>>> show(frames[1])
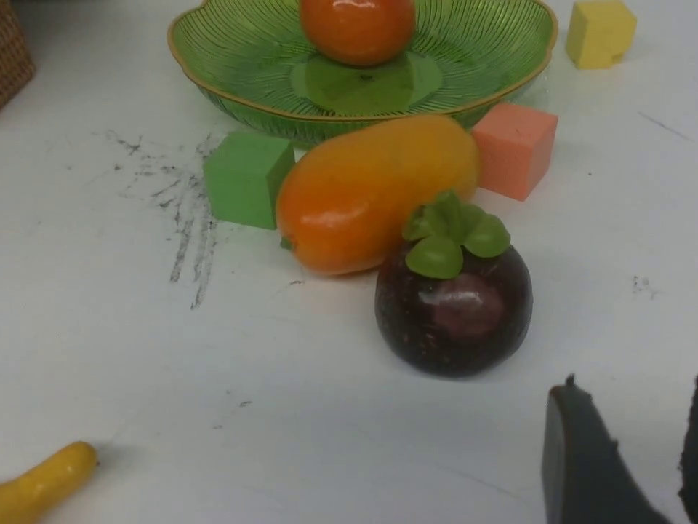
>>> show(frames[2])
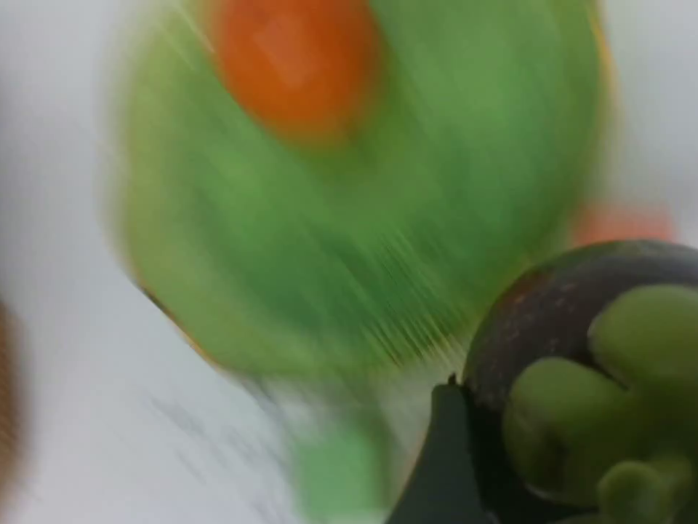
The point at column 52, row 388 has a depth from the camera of 38.9 centimeters.
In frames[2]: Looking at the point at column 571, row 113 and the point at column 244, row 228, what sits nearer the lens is the point at column 571, row 113.
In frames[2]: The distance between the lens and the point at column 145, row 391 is 36.2 centimeters.
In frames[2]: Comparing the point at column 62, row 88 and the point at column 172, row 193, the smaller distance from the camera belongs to the point at column 172, row 193.
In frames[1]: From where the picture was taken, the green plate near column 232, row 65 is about 46.5 centimeters away.
